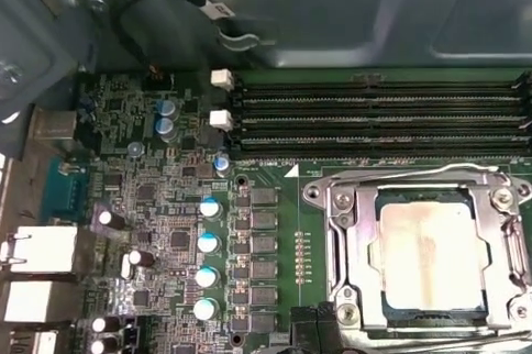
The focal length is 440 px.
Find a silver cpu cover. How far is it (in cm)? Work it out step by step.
Location: (428, 273)
Opposite edges: (328, 267), (526, 254)
Apparent size = √((526 − 328)² + (267 − 254)²) = 198 px
Actual size ≈ 8.3 cm
Distance from the camera = focal length × actual size / apparent size = 440 × 8.3 / 198 = 18.4 cm
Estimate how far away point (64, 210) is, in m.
0.185
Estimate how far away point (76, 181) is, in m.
0.191
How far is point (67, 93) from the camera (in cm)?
20.3
